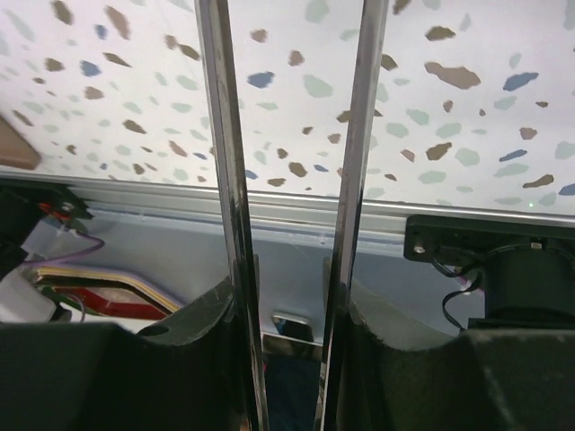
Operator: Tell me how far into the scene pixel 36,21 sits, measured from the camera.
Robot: 23.3 cm
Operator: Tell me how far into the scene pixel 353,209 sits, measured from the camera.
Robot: 7.2 cm
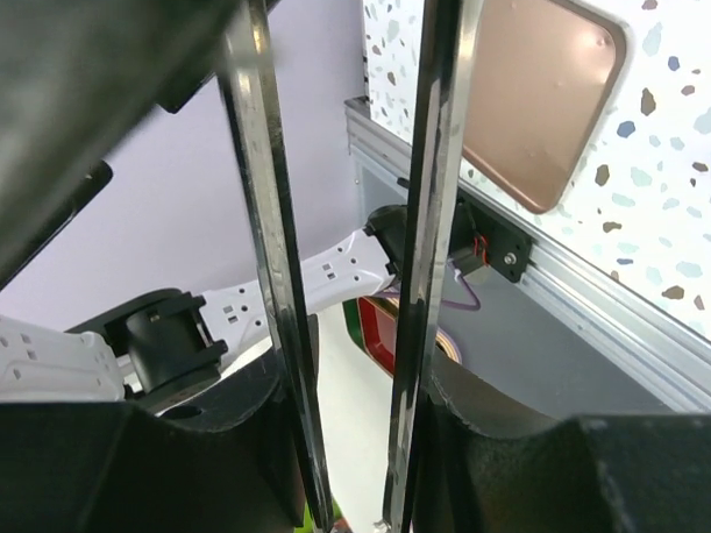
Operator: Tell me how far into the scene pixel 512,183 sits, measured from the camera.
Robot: 48.2 cm
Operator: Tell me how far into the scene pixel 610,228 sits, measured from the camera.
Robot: 40.1 cm
